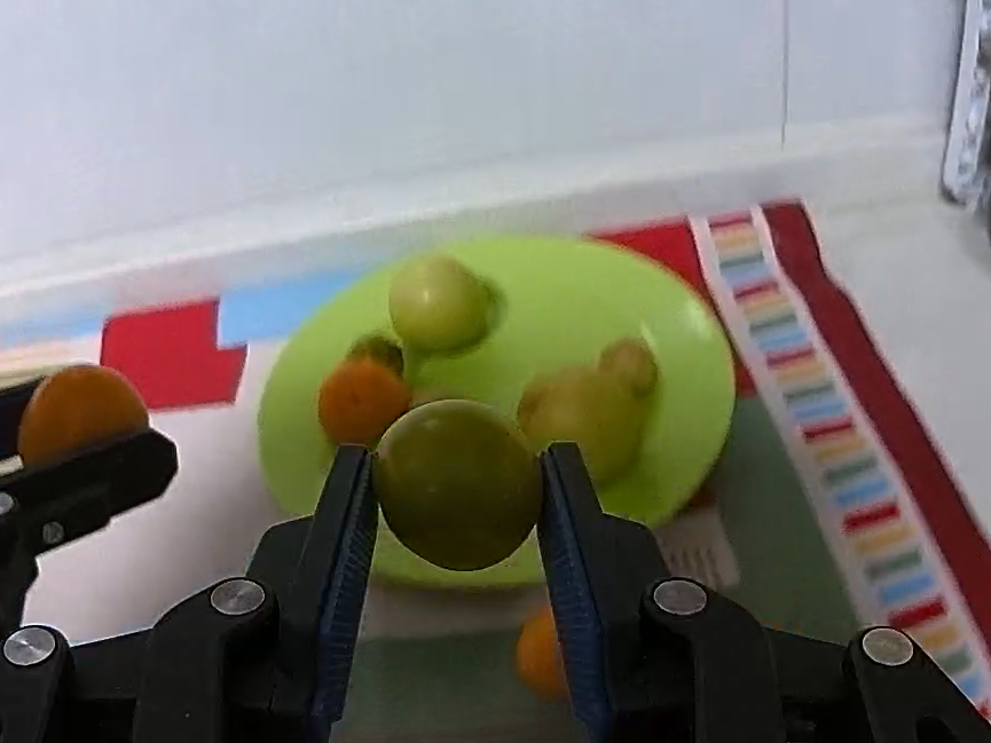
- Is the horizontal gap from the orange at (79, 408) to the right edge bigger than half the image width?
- yes
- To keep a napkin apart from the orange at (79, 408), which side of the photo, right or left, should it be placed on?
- right
